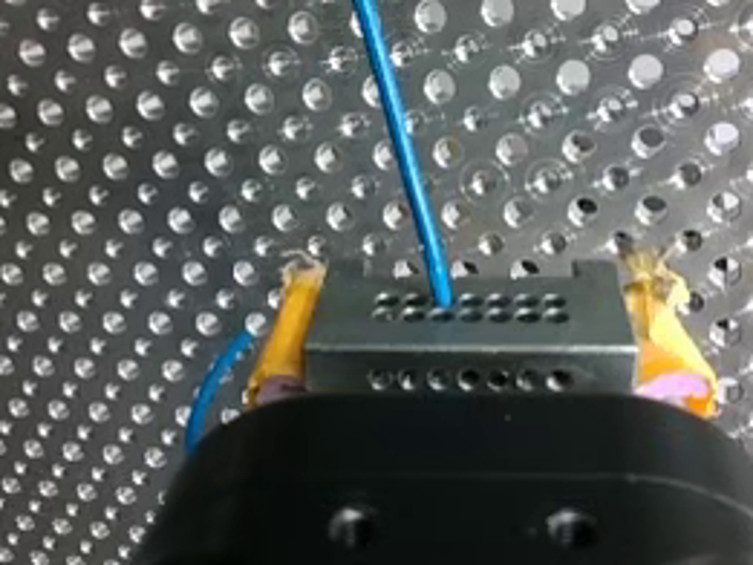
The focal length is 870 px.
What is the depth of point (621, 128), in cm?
26.9
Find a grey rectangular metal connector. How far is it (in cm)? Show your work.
Location: (532, 335)
Edges: (313, 327), (630, 327)
Span in the image = 630 - 313 = 317 px
True span: about 4.0 cm
Depth = focal length * true span / span in the image = 870 * 4.0 / 317 = 11.0 cm
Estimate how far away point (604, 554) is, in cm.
7.1
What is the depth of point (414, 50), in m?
0.279
